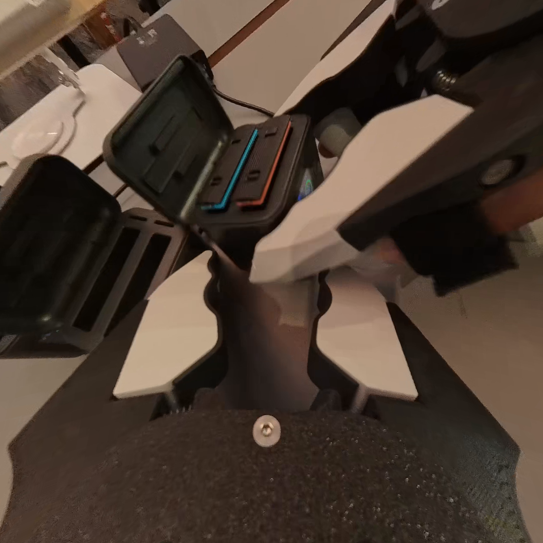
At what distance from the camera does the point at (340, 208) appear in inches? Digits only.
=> 2.8
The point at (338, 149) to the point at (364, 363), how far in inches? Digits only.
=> 4.7
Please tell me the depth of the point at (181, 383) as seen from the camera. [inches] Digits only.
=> 2.5
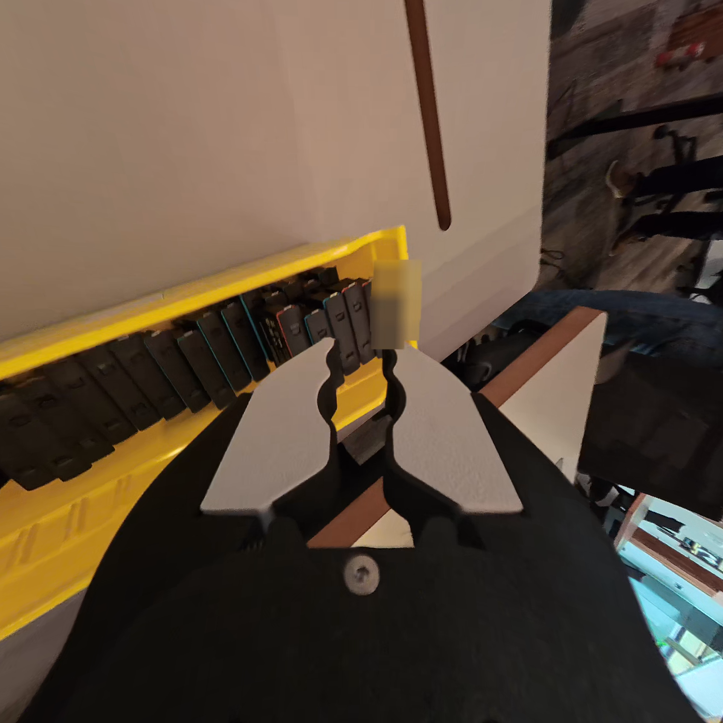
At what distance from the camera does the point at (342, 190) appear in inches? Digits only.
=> 9.5
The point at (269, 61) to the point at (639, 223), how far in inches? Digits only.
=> 99.3
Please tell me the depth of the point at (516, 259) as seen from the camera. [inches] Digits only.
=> 15.9
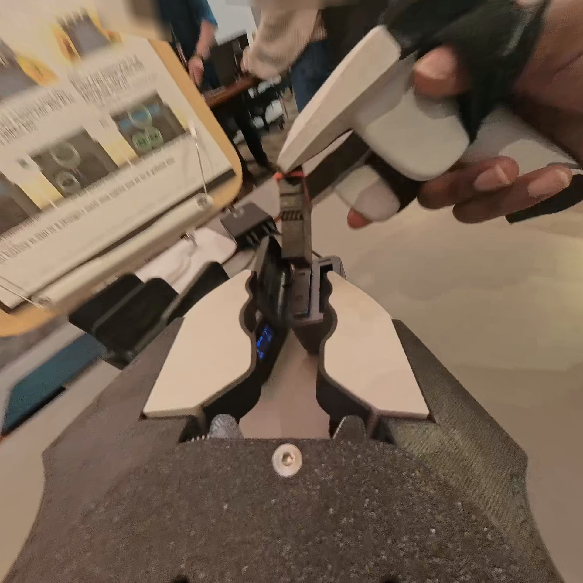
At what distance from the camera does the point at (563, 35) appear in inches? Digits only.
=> 3.5
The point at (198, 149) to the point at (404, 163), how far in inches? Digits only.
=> 11.0
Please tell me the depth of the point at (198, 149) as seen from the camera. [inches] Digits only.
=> 11.6
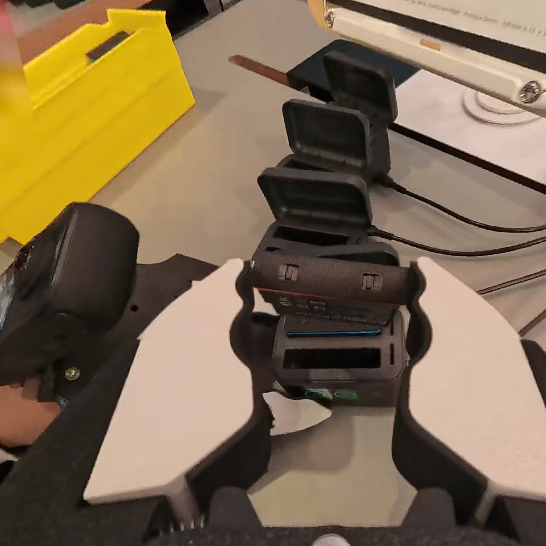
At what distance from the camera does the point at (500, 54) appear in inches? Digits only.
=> 8.9
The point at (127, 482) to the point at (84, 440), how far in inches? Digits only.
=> 0.5
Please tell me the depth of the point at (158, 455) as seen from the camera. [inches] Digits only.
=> 2.7
